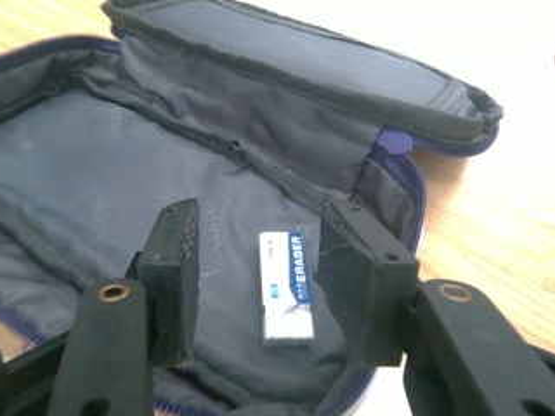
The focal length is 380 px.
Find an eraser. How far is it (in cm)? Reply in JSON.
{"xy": [287, 286], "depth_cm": 13.8}
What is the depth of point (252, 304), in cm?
14.6
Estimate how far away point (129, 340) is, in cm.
5.8
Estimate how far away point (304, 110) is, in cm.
17.1
